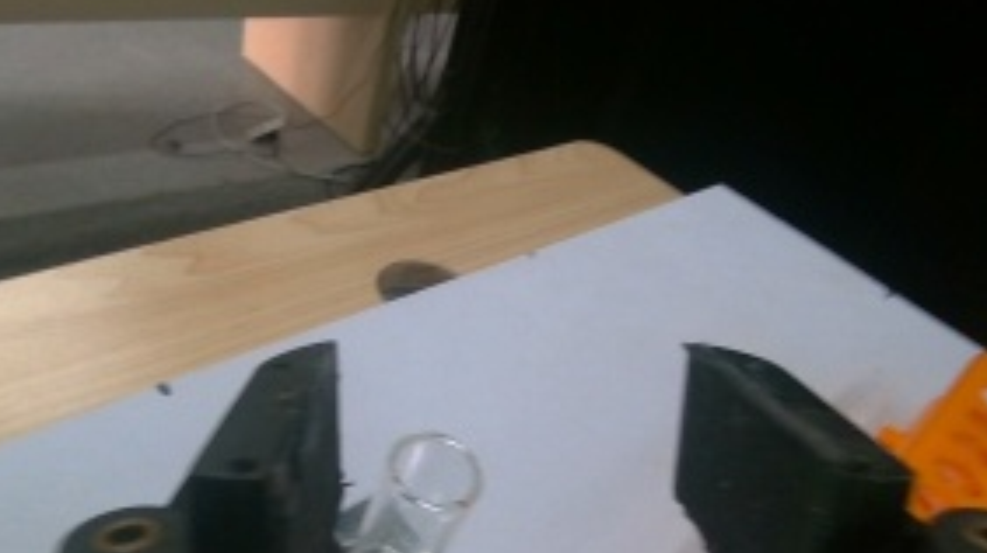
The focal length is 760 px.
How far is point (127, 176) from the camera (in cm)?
155.9
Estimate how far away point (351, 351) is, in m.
0.303
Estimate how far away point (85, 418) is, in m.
0.248
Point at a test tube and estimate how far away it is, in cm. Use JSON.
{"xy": [425, 498], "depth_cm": 11.7}
